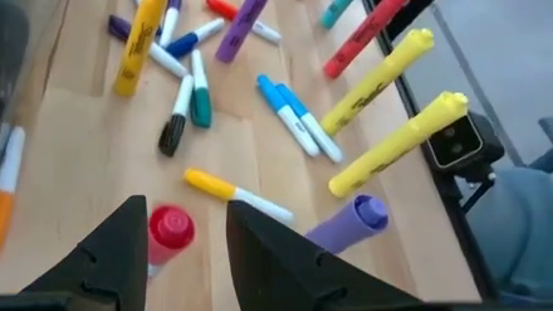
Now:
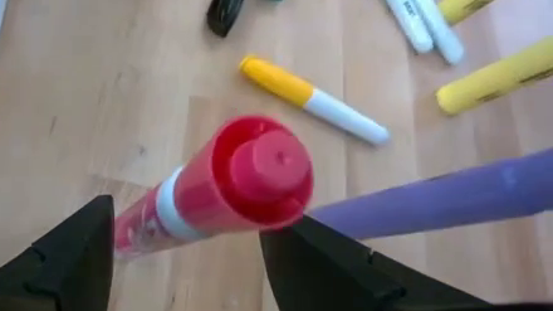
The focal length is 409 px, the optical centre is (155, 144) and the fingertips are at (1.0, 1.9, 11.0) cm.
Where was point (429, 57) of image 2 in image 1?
[320, 159]
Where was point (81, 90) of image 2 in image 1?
[75, 201]
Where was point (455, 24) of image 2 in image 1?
[334, 134]
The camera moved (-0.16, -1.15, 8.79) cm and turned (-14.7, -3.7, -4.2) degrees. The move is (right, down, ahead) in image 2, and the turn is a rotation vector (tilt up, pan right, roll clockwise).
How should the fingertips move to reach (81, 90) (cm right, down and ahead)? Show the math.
In image 1: (75, 201)
Lens distortion: small
Corrected for the turn = (75, 201) rotated by (14.7, 3.7, 4.2) degrees = (102, 90)
Parallax in x = 102 − 81 = 21 px
Pixels from centre = 102 − 155 = -53 px
Depth = (focal length × move right − pixels from centre × move ahead) ÷ parallax = (409 × (-0.16) − (-53) × 8.79) ÷ 21 = (-65.44 − (-465.87)) ÷ 21 = 400.43 ÷ 21 = 19.1 cm
Right of the camera = (x − centre x) × depth ÷ focal length = (81 − 155) × 19.1 ÷ 409 = -3.5 cm
Down from the camera = (y − centre y) × depth ÷ focal length = (90 − 144) × 19.1 ÷ 409 = -2.5 cm
Offset = (right, down, depth) − fingertips = (-3.5, -2.5, 19.1) − (1.0, 1.9, 11.0) = (-4.5, -4.4, 8.1) cm
Would the fingertips close on that exact spot? no
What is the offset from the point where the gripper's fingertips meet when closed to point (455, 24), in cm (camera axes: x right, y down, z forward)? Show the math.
In image 1: (334, 134)
Lens distortion: small
Corrected for the turn = (334, 134) rotated by (14.7, 3.7, 4.2) degrees = (378, 39)
Parallax in x = 378 − 455 = -77 px
Pixels from centre = 378 − 155 = 223 px
Depth = (focal length × move right − pixels from centre × move ahead) ÷ parallax = (409 × (-0.16) − 223 × 8.79) ÷ (-77) = (-65.44 − 1960.17) ÷ (-77) = -2025.61 ÷ (-77) = 26.3 cm
Right of the camera ≈ 19.6 cm
Down from the camera ≈ -7.9 cm
Offset = (right, down, depth) − fingertips = (19.6, -7.9, 26.3) − (1.0, 1.9, 11.0) = (18.6, -9.8, 15.3) cm
Would the fingertips close on that exact spot? no
